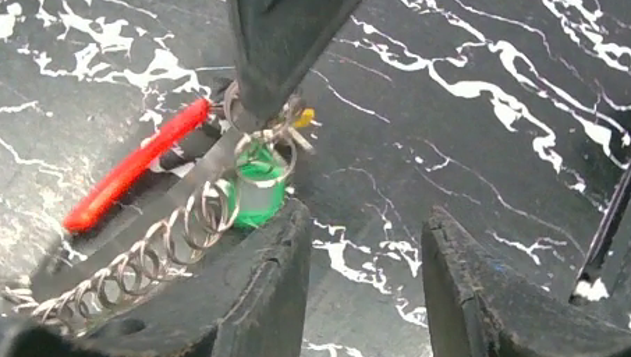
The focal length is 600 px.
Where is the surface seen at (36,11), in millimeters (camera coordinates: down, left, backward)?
(-88, 146, -326)

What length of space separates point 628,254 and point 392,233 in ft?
0.453

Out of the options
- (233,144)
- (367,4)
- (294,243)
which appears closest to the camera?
(294,243)

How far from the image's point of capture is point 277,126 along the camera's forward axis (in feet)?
0.717

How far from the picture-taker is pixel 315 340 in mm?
268

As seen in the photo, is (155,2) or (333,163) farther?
(155,2)

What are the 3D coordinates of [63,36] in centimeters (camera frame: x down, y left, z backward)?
(-7.4, 13.0, -32.1)

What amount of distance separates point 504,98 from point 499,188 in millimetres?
65

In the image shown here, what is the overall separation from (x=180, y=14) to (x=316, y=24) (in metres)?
0.170

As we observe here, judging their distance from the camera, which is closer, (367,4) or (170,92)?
(170,92)

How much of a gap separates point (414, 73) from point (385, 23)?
0.133 ft

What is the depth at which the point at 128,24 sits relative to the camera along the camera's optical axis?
1.092 ft

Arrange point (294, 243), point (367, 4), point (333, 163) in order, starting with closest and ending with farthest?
point (294, 243) < point (333, 163) < point (367, 4)

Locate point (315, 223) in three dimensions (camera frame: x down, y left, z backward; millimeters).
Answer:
(22, -1, -295)

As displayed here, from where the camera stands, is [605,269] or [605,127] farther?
[605,127]

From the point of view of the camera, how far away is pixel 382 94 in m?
0.340

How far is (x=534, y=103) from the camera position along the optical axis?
35.8 centimetres

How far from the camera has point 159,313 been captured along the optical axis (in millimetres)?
84

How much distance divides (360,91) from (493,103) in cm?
8.3

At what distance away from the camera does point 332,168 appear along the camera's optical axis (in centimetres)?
31.1

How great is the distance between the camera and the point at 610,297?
306 millimetres

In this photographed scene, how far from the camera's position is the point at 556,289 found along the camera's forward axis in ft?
0.985

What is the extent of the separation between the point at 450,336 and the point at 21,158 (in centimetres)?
24.5
